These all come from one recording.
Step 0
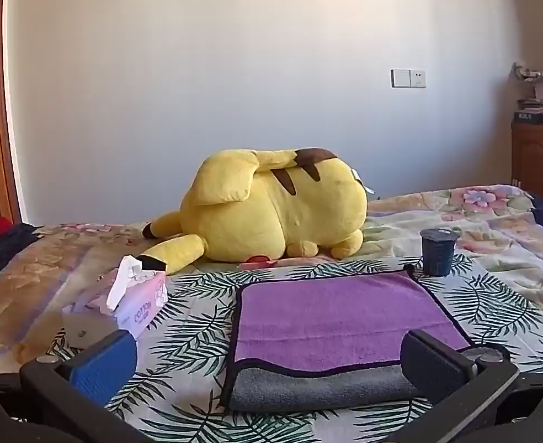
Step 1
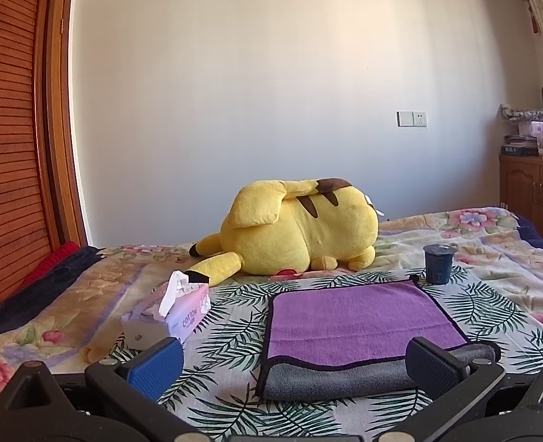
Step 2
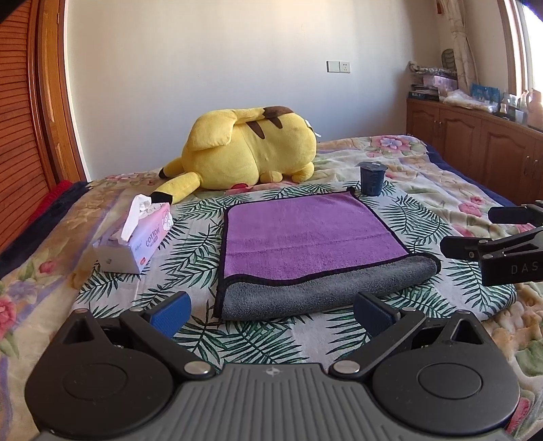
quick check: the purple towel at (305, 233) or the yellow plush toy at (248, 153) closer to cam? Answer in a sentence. When the purple towel at (305, 233) and the yellow plush toy at (248, 153) are compared by distance to the camera, the closer is the purple towel.
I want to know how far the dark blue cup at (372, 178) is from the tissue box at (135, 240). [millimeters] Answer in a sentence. The dark blue cup at (372, 178) and the tissue box at (135, 240) are 474 millimetres apart.
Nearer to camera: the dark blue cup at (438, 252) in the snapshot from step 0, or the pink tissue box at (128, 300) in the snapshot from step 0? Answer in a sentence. Of the dark blue cup at (438, 252) in the snapshot from step 0 and the pink tissue box at (128, 300) in the snapshot from step 0, nearest the camera position is the pink tissue box.
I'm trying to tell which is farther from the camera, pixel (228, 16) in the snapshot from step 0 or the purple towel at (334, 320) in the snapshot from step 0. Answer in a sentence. Comparing how far pixel (228, 16) in the snapshot from step 0 and the purple towel at (334, 320) in the snapshot from step 0 are from the camera, the farther is pixel (228, 16) in the snapshot from step 0.
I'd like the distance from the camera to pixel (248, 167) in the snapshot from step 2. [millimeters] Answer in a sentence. The estimated depth of pixel (248, 167) in the snapshot from step 2 from the camera is 645 millimetres.
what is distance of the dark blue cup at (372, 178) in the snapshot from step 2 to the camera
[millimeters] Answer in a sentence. The range from the camera to the dark blue cup at (372, 178) in the snapshot from step 2 is 512 millimetres.
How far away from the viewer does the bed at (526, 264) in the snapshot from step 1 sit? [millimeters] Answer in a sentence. The bed at (526, 264) in the snapshot from step 1 is at a depth of 678 millimetres.
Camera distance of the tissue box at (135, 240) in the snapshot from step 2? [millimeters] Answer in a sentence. From the lens, the tissue box at (135, 240) in the snapshot from step 2 is about 337 millimetres away.
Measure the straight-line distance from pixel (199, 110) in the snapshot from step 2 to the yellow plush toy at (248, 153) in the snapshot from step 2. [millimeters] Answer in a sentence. In the real scene, pixel (199, 110) in the snapshot from step 2 and the yellow plush toy at (248, 153) in the snapshot from step 2 are separated by 1069 millimetres, point to point.
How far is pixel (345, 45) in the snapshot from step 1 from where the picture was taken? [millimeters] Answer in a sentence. Seen from the camera, pixel (345, 45) in the snapshot from step 1 lies at a depth of 1645 millimetres.
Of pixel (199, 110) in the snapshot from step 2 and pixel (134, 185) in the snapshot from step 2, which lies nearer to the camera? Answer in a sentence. Measured from the camera, the closer of pixel (199, 110) in the snapshot from step 2 and pixel (134, 185) in the snapshot from step 2 is pixel (134, 185) in the snapshot from step 2.
